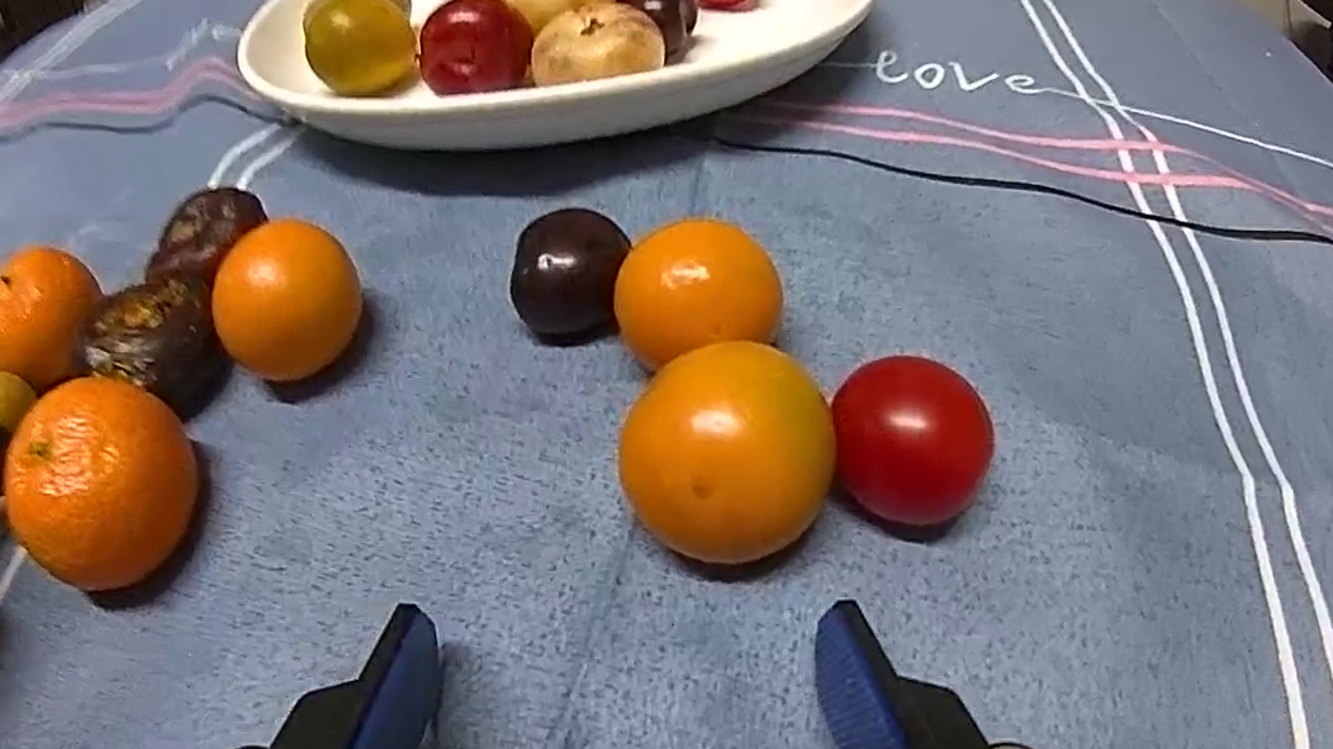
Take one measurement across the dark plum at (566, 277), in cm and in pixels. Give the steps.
Real span: about 3.3 cm
Opposite edges: (552, 344), (581, 208)
Apparent span = sqrt((581 - 552)^2 + (344 - 208)^2) = 139 px
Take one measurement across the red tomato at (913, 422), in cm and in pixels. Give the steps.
Real span: about 3.3 cm
Opposite edges: (913, 355), (913, 532)
Apparent span = 532 - 355 = 177 px
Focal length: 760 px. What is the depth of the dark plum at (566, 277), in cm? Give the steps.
Depth = focal length * real span / apparent span = 760 * 3.3 / 139 = 18.0 cm
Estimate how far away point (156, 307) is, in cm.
16.5
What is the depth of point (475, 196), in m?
0.216
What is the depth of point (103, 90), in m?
0.319
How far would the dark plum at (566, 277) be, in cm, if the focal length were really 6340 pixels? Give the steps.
Depth = focal length * real span / apparent span = 6340 * 3.3 / 139 = 150.5 cm
